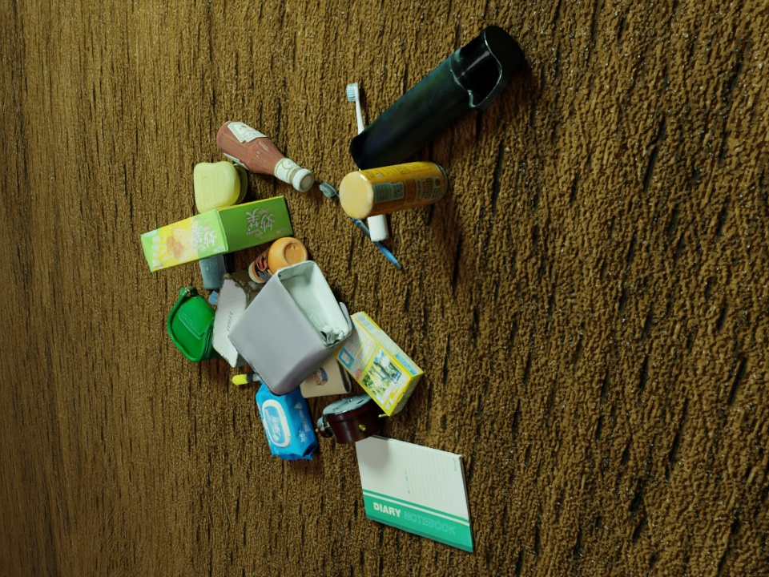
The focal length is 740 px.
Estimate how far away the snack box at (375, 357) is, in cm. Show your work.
Opposite edges: (350, 316), (416, 385)
Actual size across the line of sight ~ 14.3 cm
Size in pixels = sqrt((416 - 350)**2 + (385 - 316)**2) = 95 px
Depth = focal length * actual size / size in pixels = 740 * 14.3 / 95 = 111.4 cm
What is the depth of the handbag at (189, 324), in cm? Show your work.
Opposite edges: (188, 286), (195, 362)
Actual size across the line of sight ~ 14.9 cm
Size in pixels = sqrt((195 - 188)**2 + (362 - 286)**2) = 76 px
Depth = focal length * actual size / size in pixels = 740 * 14.9 / 76 = 145.1 cm
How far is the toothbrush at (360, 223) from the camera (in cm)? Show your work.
Opposite edges: (320, 182), (402, 267)
Actual size across the line of sight ~ 17.3 cm
Size in pixels = sqrt((402 - 320)**2 + (267 - 182)**2) = 118 px
Depth = focal length * actual size / size in pixels = 740 * 17.3 / 118 = 108.5 cm
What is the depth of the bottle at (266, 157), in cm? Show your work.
Opposite edges: (219, 129), (312, 185)
Actual size across the line of sight ~ 17.5 cm
Size in pixels = sqrt((312 - 219)**2 + (185 - 129)**2) = 109 px
Depth = focal length * actual size / size in pixels = 740 * 17.5 / 109 = 118.8 cm
